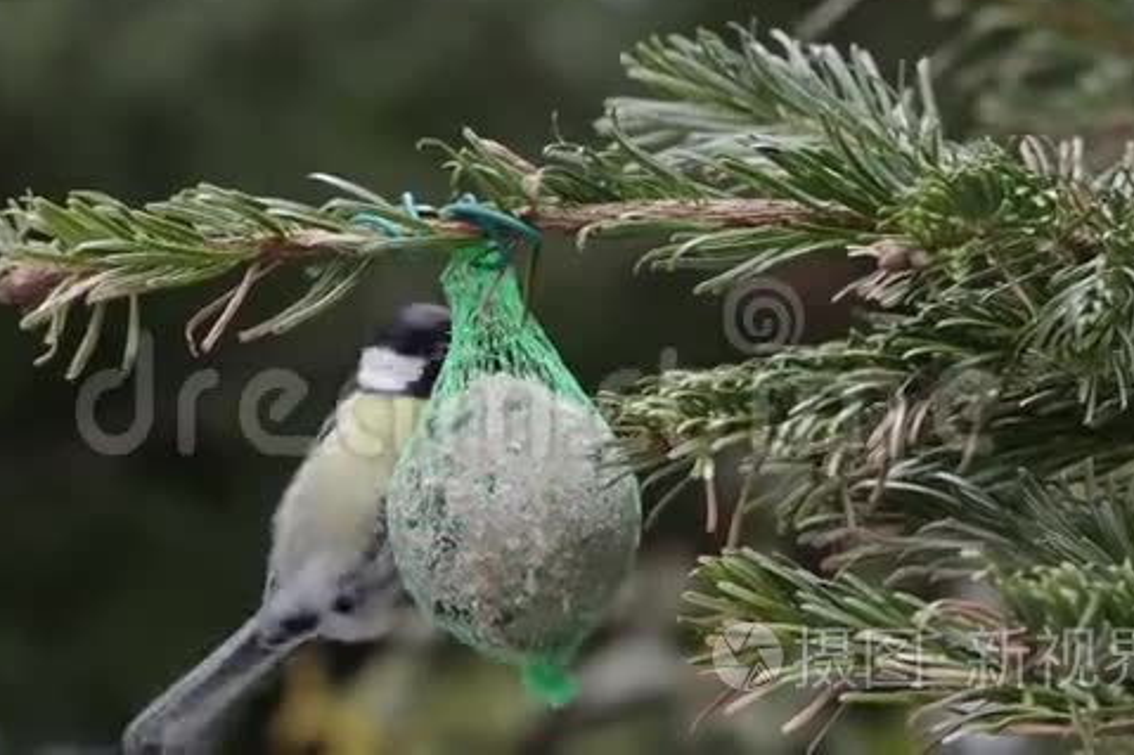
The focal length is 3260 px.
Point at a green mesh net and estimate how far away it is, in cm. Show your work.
Position in the image: (512, 493)
Endpoints: (479, 252), (536, 697)
Size in pixels = sqrt((536 - 479)^2 + (697 - 252)^2) = 449 px
Physical size: about 11.7 cm
Distance = focal length * physical size / size in pixels = 3260 * 11.7 / 449 = 84.9 cm
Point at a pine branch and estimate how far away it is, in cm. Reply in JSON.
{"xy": [256, 244], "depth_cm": 76.3}
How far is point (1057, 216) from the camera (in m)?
0.735
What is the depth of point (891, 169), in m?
0.755
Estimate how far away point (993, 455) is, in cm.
78.4
